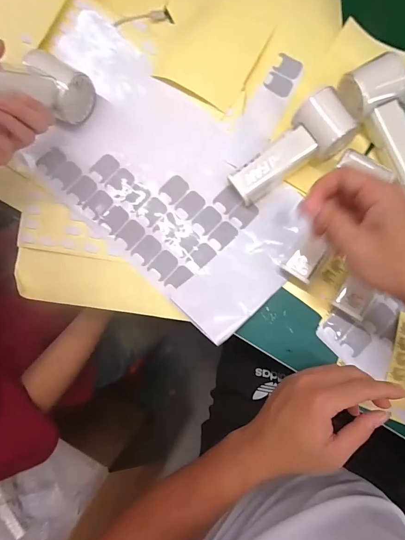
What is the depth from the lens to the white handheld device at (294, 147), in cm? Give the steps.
Edge pixels: (236, 191), (345, 107)
Real size across the view: about 15.5 cm
Apparent size = sqrt((345 - 236)^2 + (191 - 107)^2) = 138 px
Focal length: about 320 px
Distance = focal length * real size / apparent size = 320 * 15.5 / 138 = 35.9 cm
